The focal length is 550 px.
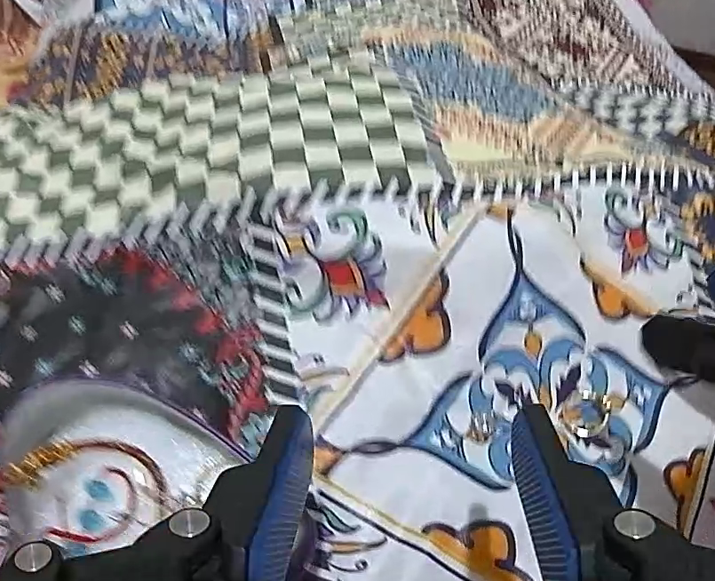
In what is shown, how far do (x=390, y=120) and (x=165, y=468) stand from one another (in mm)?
187

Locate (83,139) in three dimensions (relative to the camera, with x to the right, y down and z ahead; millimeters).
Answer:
(-141, -75, 247)

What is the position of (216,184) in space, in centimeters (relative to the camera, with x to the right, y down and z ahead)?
(-6.0, -4.4, 22.4)

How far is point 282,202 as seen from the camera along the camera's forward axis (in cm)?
21.8

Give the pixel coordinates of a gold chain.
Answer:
(30,467)

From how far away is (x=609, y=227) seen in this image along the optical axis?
233 millimetres

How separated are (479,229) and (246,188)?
9.7 centimetres

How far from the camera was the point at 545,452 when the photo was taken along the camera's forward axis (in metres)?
0.10

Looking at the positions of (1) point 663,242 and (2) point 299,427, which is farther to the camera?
(1) point 663,242

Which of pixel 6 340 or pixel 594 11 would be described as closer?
pixel 6 340

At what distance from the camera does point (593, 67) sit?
1.622 ft

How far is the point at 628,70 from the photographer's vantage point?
0.50 m

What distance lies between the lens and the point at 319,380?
196 millimetres

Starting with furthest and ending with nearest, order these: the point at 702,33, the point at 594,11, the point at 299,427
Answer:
1. the point at 702,33
2. the point at 594,11
3. the point at 299,427

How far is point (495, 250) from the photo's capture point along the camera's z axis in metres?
0.21

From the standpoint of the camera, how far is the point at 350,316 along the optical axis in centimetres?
21.0

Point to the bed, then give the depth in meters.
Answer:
(325, 4), 0.484 meters

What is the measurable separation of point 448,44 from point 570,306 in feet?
0.82
